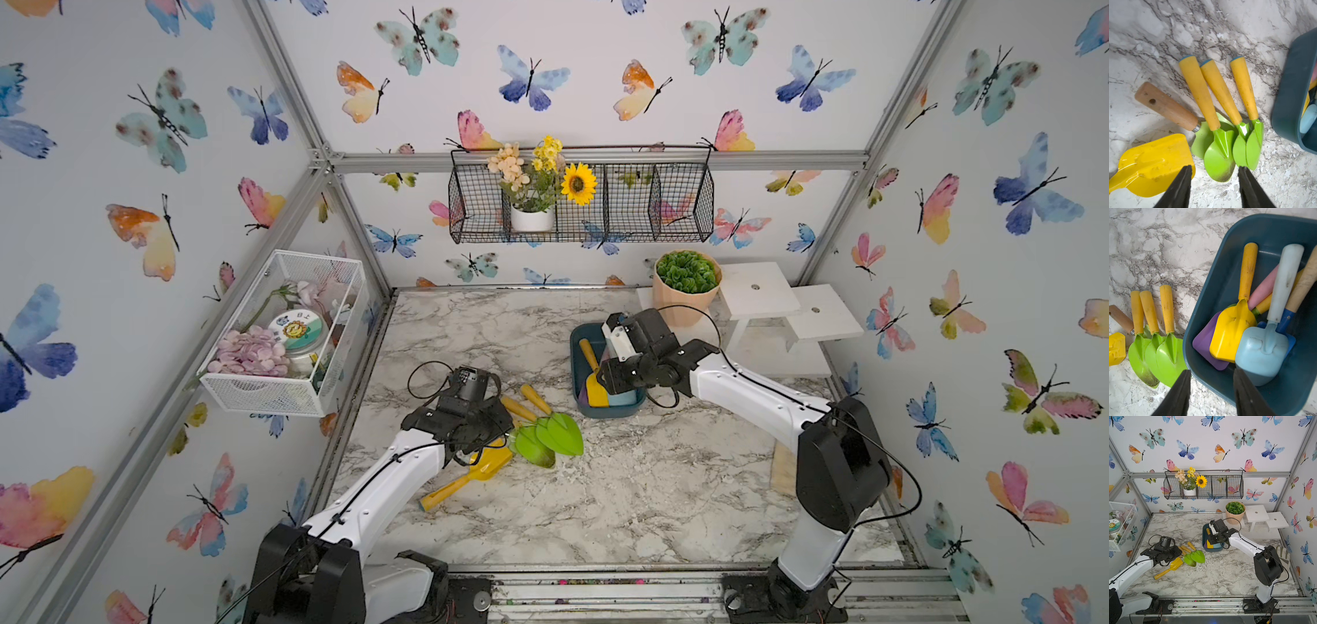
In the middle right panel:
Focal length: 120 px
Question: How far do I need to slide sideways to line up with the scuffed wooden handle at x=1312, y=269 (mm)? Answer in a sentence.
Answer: The left/right displacement of the scuffed wooden handle at x=1312, y=269 relative to the tool tip is 132 millimeters right.

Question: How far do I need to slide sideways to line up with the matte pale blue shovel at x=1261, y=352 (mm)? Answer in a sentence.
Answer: The left/right displacement of the matte pale blue shovel at x=1261, y=352 relative to the tool tip is 76 millimeters right.

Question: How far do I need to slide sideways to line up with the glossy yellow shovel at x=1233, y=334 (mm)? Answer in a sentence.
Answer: The left/right displacement of the glossy yellow shovel at x=1233, y=334 relative to the tool tip is 37 millimeters right.

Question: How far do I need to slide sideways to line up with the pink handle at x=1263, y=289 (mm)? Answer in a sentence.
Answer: The left/right displacement of the pink handle at x=1263, y=289 relative to the tool tip is 86 millimeters right.

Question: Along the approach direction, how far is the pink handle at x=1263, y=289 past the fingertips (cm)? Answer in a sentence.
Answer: In the pointing direction, the distance still to close between the jaws and the pink handle at x=1263, y=289 is 12.0 centimeters.

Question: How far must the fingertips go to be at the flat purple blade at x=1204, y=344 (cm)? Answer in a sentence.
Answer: Right now, the flat purple blade at x=1204, y=344 is 10.3 centimeters from the gripper tips.

